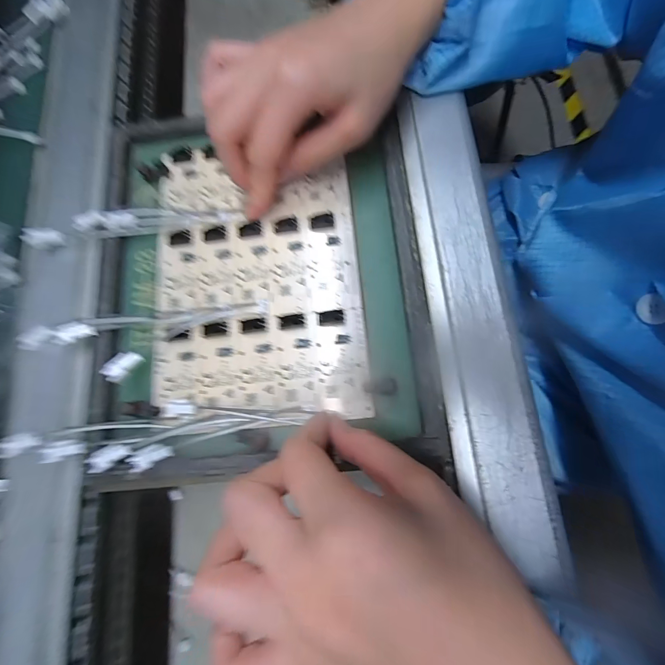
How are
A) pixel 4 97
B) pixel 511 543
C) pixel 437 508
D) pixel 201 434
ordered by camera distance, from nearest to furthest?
pixel 437 508
pixel 511 543
pixel 201 434
pixel 4 97

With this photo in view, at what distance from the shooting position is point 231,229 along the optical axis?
235 mm

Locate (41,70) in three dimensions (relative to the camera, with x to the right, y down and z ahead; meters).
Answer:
(-0.233, -0.211, 0.269)

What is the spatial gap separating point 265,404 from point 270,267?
0.284ft

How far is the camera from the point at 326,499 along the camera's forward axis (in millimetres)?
133

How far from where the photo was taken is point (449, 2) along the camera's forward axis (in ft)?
0.621

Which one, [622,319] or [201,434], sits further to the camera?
[622,319]

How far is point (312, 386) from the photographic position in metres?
0.213

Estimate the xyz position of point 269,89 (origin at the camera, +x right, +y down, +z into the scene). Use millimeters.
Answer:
(-32, -123, 169)

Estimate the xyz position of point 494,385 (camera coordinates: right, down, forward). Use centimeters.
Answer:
(9.0, 2.8, 19.8)

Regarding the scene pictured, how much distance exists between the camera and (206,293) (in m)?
0.229

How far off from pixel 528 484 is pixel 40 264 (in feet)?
1.075

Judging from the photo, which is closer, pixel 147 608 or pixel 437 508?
pixel 437 508

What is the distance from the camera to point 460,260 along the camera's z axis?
8.31 inches

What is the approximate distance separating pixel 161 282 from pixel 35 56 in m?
0.227

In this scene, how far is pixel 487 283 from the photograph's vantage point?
0.680ft

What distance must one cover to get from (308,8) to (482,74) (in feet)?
1.020

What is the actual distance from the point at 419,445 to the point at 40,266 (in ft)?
0.888

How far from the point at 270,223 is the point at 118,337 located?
0.392 feet

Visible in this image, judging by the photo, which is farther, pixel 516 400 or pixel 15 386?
pixel 15 386

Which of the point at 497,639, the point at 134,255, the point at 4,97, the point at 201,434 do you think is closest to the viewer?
the point at 497,639

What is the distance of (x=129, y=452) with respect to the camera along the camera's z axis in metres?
0.203

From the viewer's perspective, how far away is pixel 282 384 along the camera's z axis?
21.5 cm
